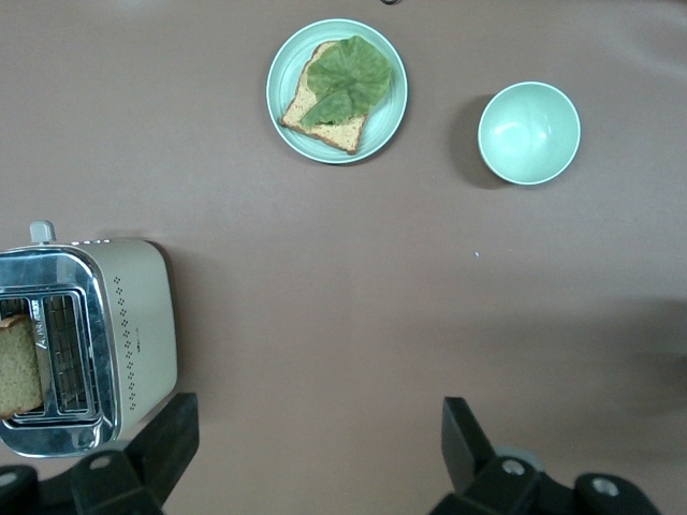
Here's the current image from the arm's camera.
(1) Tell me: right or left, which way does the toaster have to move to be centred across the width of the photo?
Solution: right
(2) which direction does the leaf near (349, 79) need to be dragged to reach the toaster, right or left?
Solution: left
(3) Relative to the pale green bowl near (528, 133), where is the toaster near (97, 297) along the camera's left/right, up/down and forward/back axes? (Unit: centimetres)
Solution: left 54.4, down 22.5, back 12.1
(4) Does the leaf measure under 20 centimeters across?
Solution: yes
